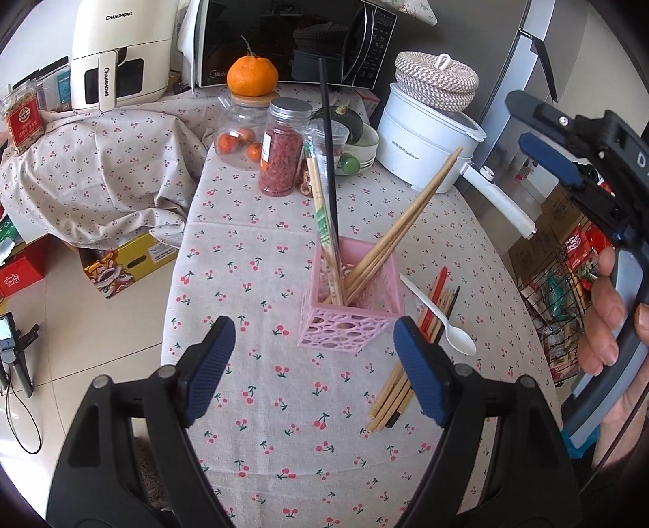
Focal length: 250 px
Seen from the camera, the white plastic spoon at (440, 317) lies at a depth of 29.6 cm.
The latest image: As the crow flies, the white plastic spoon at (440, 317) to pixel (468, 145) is 33.7 cm.
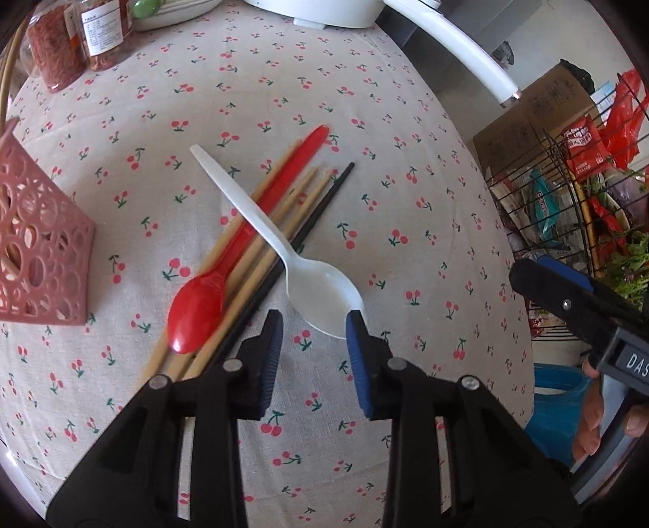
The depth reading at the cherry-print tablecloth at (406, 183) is 19.6 cm.
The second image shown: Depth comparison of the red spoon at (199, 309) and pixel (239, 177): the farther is pixel (239, 177).
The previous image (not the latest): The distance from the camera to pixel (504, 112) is 41.7 cm.
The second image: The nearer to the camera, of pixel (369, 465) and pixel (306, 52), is pixel (369, 465).
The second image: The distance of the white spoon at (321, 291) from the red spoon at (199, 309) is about 6.8 cm.
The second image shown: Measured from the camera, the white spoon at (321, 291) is 14.3 cm away.
